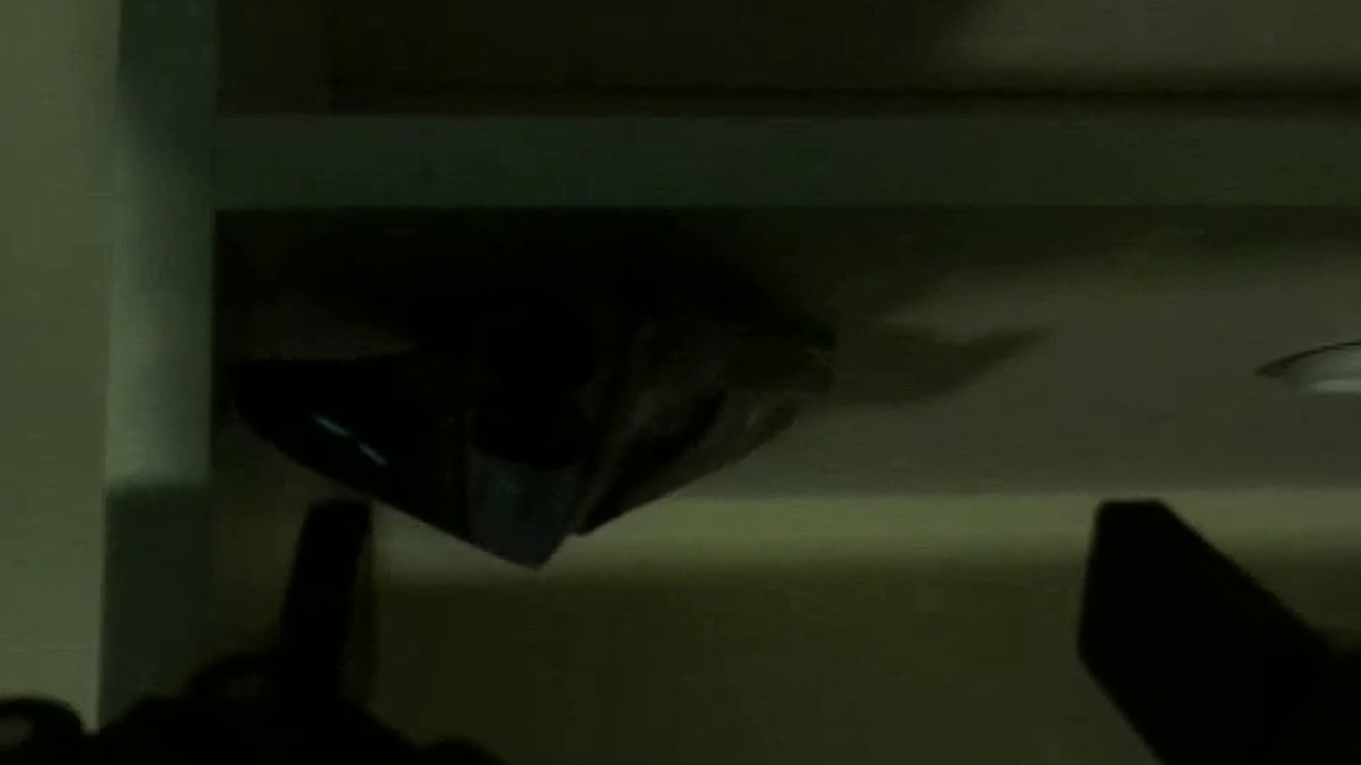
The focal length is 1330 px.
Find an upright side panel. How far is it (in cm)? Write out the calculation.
Position in the image: (162, 257)
Opposite edges: (112, 212), (214, 214)
Span in the image = sqrt((214 - 112)**2 + (214 - 212)**2) = 102 px
Real span ~ 1.3 cm
Distance = focal length * real span / span in the image = 1330 * 1.3 / 102 = 17.0 cm
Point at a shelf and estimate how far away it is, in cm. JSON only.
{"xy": [951, 160], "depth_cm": 17.8}
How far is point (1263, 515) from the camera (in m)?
0.568
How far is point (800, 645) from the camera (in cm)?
54.7
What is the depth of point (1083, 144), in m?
0.180
